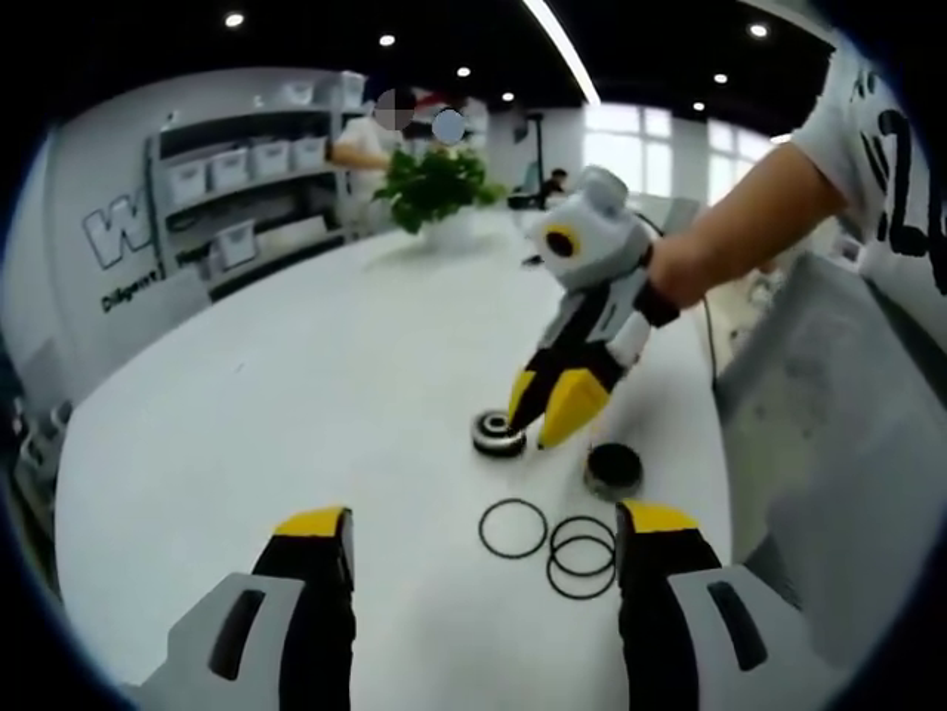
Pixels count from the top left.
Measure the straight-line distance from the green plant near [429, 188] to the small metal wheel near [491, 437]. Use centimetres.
70.9cm
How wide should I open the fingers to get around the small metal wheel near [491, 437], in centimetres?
4.0cm
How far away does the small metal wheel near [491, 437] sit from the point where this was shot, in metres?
0.227m
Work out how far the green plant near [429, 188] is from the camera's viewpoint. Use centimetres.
70.8cm
